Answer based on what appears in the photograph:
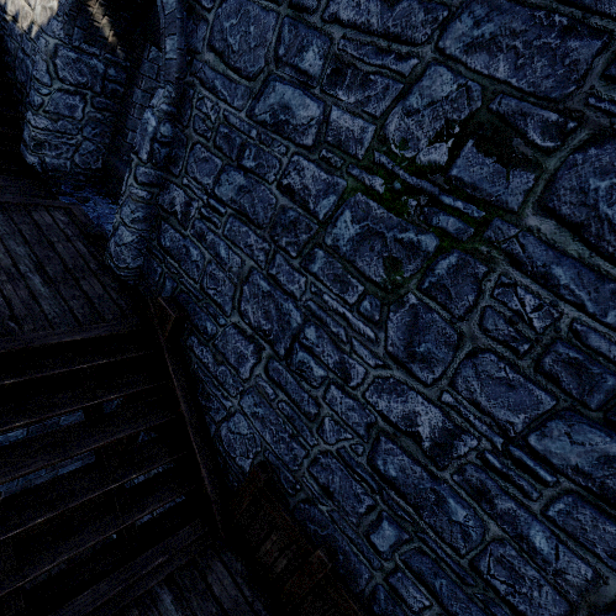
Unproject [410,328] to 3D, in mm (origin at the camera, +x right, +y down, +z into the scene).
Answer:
(763, 157, 3046)

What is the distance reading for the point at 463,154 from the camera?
2.70 metres

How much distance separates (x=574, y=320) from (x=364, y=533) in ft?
7.90

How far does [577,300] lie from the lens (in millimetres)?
2435

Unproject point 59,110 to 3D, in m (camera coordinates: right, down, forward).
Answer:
(-4.10, -3.26, 6.19)

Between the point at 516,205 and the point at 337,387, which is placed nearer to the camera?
the point at 516,205

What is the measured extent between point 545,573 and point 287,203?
3.31 meters

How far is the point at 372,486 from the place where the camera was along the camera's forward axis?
3397mm

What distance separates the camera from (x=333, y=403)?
3.53 m

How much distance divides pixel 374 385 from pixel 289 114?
2467 millimetres

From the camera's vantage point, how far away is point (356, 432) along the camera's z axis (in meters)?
3.43

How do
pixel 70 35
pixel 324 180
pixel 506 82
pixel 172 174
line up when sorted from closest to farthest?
pixel 506 82 < pixel 324 180 < pixel 172 174 < pixel 70 35

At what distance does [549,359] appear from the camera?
2.55 metres

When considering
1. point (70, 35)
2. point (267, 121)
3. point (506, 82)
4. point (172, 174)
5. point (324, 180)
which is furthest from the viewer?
point (70, 35)

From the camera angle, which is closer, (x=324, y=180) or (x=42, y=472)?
(x=324, y=180)

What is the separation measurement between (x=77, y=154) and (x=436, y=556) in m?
7.85

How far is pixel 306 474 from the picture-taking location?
3.81m

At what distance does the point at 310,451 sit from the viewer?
375 cm

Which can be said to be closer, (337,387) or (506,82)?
(506,82)

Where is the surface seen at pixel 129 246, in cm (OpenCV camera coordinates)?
(-229, -79, 487)

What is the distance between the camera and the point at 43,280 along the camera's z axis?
14.8 feet

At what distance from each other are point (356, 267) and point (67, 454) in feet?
10.3

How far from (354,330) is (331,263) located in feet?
1.97
